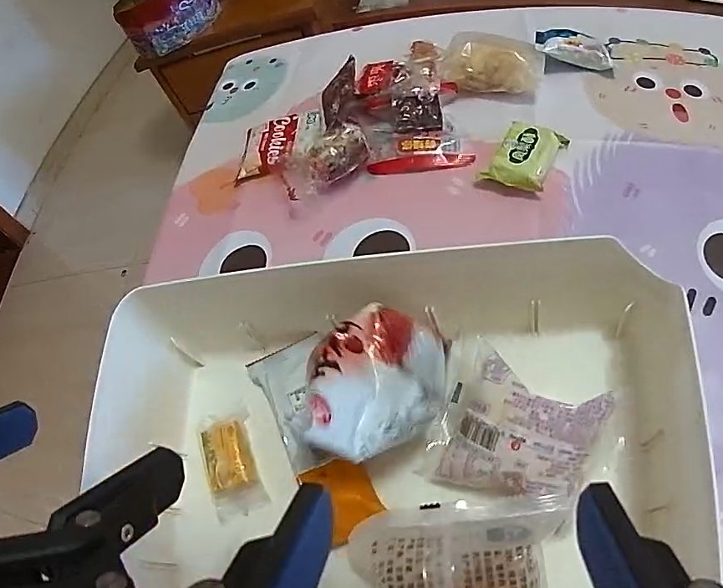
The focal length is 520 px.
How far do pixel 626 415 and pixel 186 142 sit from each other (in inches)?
67.75

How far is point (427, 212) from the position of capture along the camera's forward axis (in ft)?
1.202

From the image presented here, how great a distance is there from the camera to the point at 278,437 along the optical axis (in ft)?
1.021

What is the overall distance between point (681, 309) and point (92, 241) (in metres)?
1.771

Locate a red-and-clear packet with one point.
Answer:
(378, 386)

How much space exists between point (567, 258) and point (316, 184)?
0.234 metres

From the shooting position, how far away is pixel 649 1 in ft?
3.005

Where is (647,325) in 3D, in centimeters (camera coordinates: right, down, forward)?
(14.7, 1.4, 23.5)

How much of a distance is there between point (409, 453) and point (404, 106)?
0.273 m

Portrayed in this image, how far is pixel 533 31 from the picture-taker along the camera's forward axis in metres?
0.451

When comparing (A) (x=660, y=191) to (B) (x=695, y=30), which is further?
(B) (x=695, y=30)

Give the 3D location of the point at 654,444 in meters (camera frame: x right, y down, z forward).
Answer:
(0.148, 0.075, 0.222)

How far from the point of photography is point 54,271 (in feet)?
5.231

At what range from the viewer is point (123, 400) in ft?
0.939

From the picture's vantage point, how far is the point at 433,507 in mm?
241

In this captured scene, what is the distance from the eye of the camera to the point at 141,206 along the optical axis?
62.15 inches

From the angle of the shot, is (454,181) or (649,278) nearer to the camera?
(649,278)

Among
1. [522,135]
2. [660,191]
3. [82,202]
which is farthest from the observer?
[82,202]
